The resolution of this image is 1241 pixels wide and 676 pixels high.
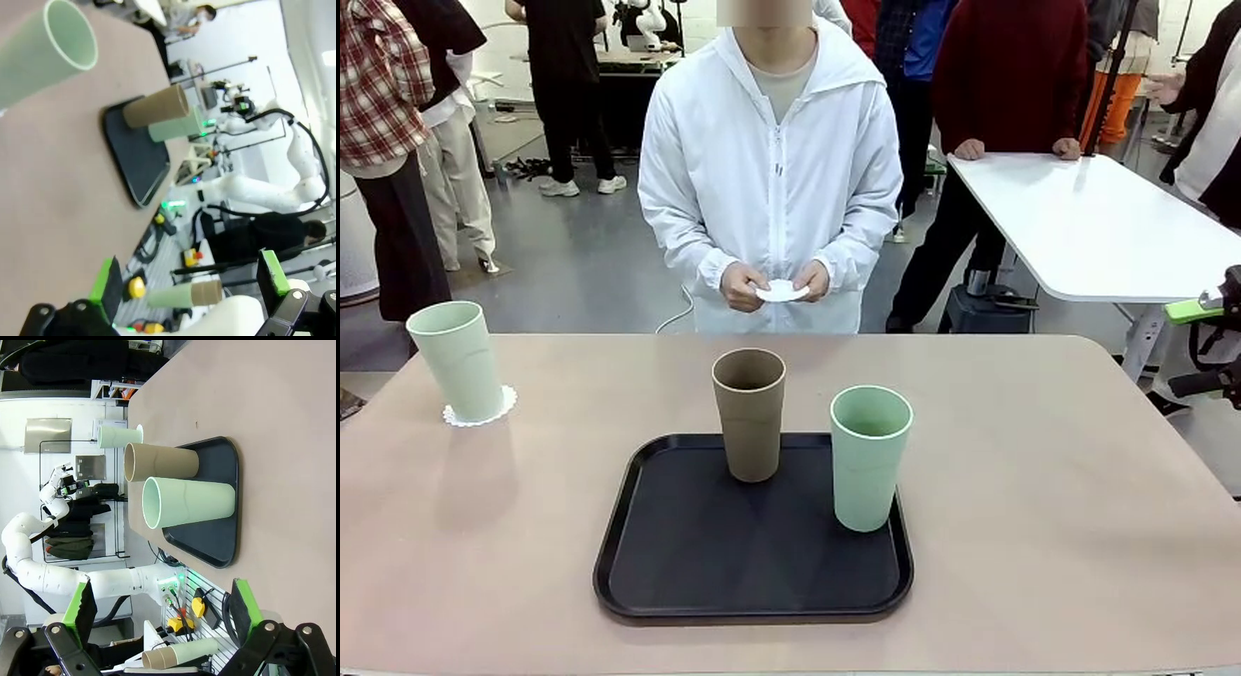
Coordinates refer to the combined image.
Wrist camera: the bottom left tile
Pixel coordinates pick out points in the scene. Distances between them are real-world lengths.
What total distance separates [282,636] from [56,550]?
420.7cm

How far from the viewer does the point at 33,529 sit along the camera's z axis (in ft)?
3.249

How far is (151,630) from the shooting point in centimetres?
117.8

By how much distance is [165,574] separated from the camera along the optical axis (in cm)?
98.5

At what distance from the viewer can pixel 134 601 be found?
13.846 feet

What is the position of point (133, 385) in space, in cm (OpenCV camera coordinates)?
(-41.3, -151.6, 286.7)

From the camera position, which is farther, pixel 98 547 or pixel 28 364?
pixel 98 547

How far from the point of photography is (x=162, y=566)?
1008 mm

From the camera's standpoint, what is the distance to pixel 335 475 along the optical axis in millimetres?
276

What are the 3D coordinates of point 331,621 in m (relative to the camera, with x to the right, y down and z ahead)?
(0.223, 0.150, 0.268)

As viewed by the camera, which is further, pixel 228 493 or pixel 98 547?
pixel 98 547

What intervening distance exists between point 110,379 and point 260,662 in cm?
256.7

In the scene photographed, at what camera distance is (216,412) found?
19.85 inches

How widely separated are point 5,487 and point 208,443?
403.7cm

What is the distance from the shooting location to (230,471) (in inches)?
18.70

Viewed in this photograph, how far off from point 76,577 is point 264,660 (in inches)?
36.00

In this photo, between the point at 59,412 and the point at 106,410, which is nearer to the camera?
the point at 59,412
